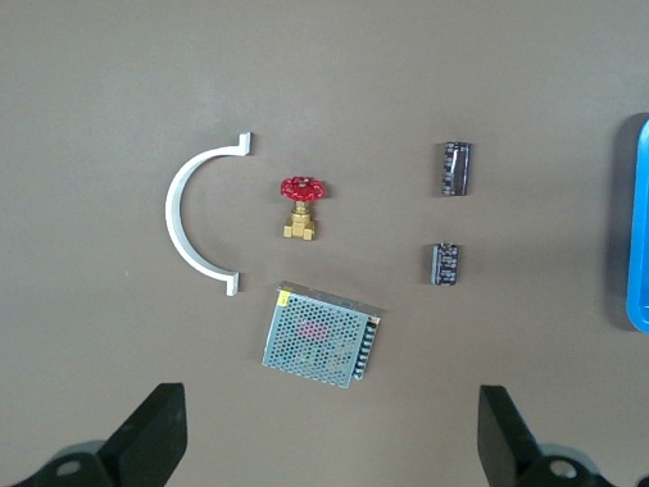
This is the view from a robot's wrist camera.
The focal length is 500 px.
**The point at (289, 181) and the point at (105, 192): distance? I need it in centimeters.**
Approximately 24.3 cm.

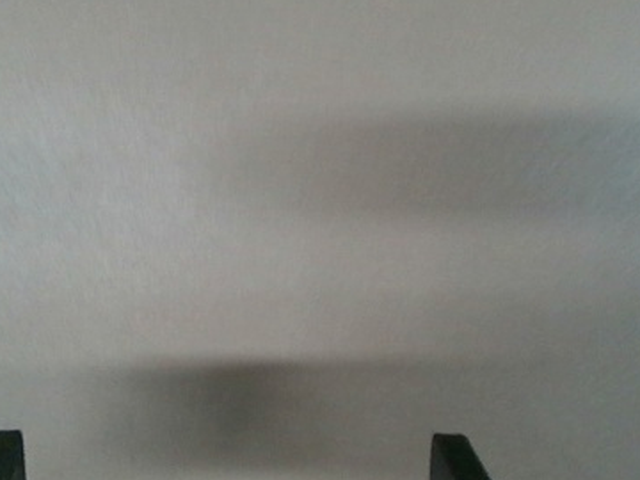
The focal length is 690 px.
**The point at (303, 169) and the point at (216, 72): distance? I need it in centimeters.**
Approximately 3.9 cm.

